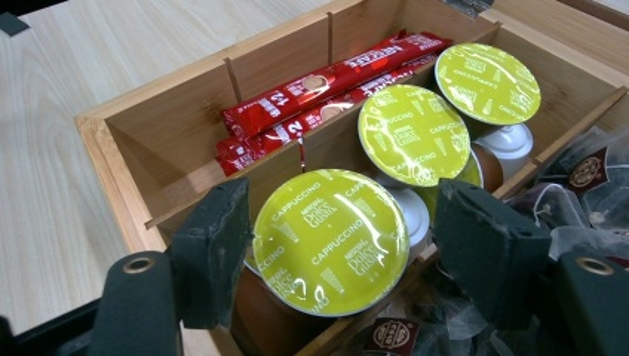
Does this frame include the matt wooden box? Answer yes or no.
Yes
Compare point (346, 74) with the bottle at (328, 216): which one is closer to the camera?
Not in frame
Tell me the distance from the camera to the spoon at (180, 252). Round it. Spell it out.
No spoon visible
